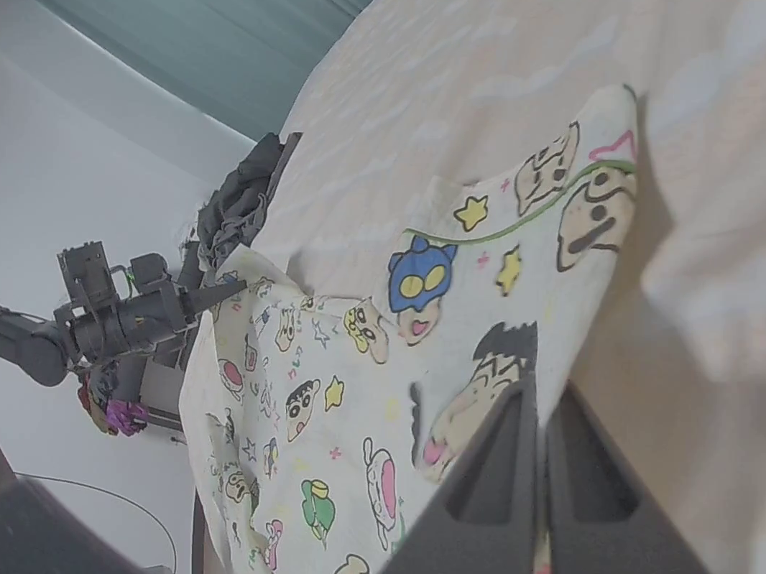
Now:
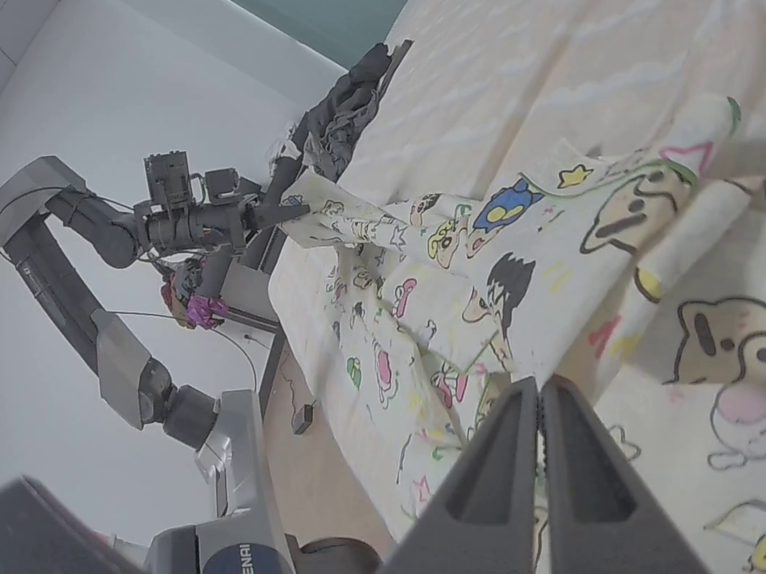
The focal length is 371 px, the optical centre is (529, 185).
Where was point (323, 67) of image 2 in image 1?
[231, 139]
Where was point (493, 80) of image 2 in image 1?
[351, 245]
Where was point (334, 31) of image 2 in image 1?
[239, 101]
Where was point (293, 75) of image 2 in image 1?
[200, 150]
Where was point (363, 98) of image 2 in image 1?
[252, 201]
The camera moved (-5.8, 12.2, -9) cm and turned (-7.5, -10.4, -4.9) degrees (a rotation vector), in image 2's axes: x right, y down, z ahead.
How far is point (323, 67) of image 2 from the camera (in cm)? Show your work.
Match in image 1: (231, 139)
Lens distortion: too large to triangulate
Depth by eye ≈ 251.8 cm
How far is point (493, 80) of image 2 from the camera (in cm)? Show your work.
Match in image 1: (351, 245)
Lens distortion: too large to triangulate
Depth by eye ≈ 41.8 cm
